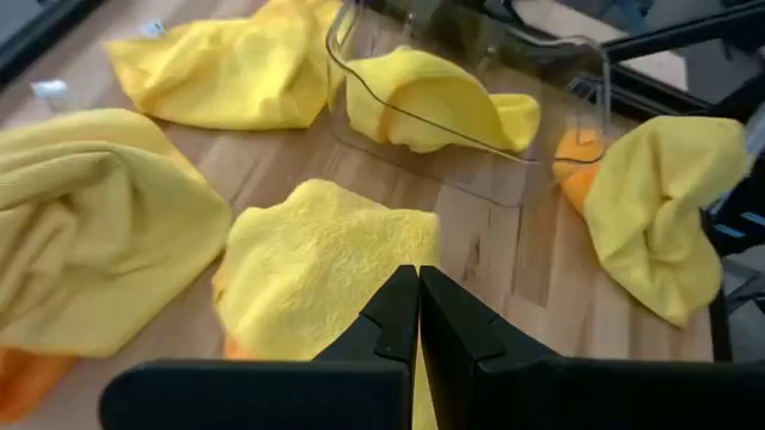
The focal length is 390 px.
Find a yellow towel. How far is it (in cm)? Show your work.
Position in the image: (319, 246)
Edge pixels: (223, 325), (383, 206)
Apparent size = √((383 - 223)² + (325 - 206)²) = 199 px
True size ≈ 14.8 cm
Depth = focal length × true size / apparent size = 390 × 14.8 / 199 = 29.0 cm
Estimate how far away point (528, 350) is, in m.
0.06
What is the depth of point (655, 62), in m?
0.58
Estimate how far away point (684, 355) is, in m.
0.38
